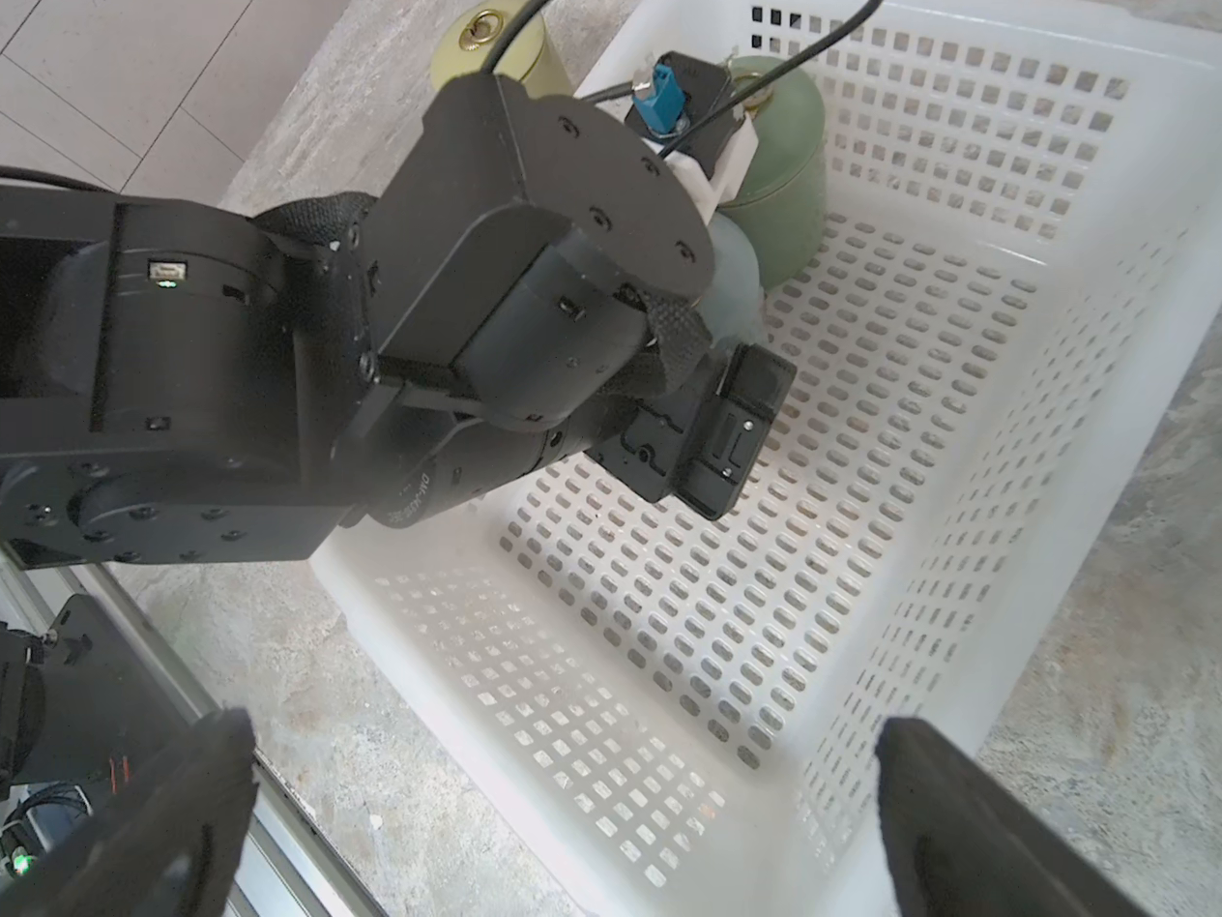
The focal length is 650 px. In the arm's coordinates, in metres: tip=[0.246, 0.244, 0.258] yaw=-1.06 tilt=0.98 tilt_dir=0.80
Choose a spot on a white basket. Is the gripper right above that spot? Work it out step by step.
White basket: pixel (1046, 379)
Where the gripper would land: (776, 720)
Gap right in the image ≈ 0.131 m
Gap up in the image ≈ 0.121 m
Image right, in the arm's axes = (cos(yaw), sin(yaw)) = (cos(-1.06), sin(-1.06)) = (0.489, -0.872)
Image up, in the arm's axes = (-sin(yaw), cos(yaw)) = (0.872, 0.489)
Move = gap right × image right + gap up × image up = 0.131 × (0.489, -0.872) + 0.121 × (0.872, 0.489) = (0.170, -0.055) m
Target = tip + move = (0.246, 0.244) + (0.170, -0.055) = (0.416, 0.189) m
Distance to move = √(0.170² + (-0.055)²) = 0.179 m
Lined up (within 0.02 m)? 0.179 ≥ 0.02, so no
